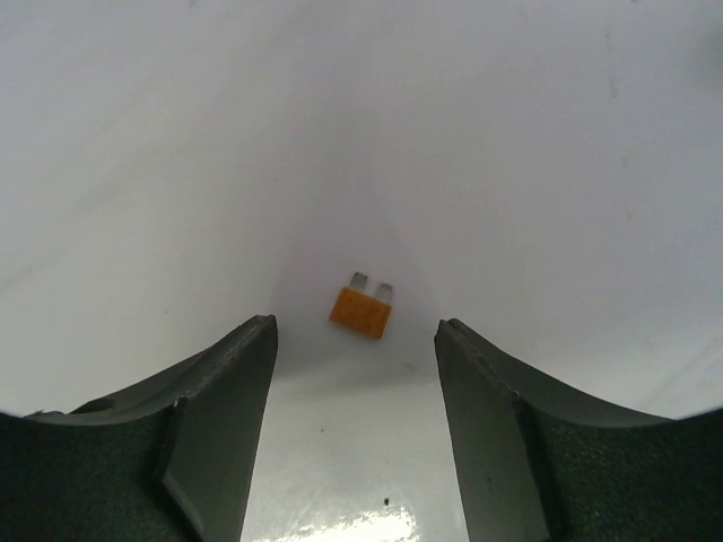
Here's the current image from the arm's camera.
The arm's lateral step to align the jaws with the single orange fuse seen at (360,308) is 4 mm to the right.
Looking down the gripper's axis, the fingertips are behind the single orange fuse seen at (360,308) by 7 mm.
